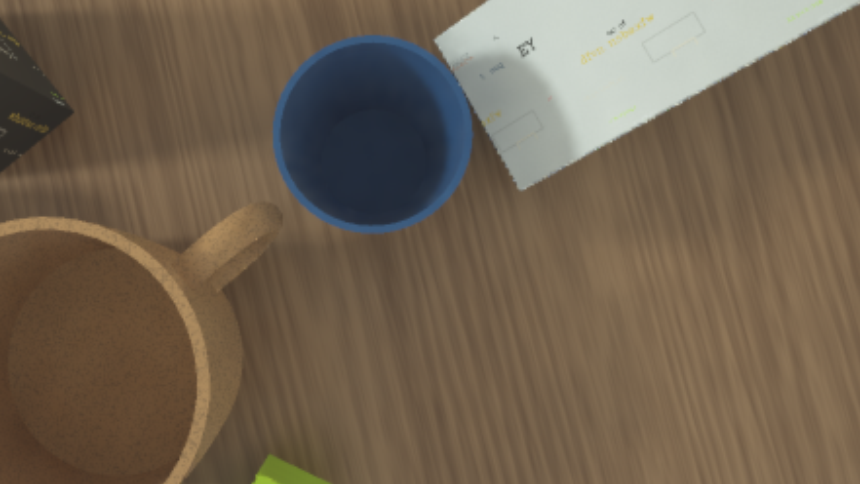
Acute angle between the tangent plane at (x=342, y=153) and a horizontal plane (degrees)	0 deg
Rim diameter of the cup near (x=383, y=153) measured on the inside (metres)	0.051 m
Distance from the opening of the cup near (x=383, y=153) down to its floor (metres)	0.059 m
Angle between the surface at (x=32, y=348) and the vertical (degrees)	90 deg
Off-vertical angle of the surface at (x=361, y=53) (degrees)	5 deg
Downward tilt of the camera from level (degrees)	86 deg
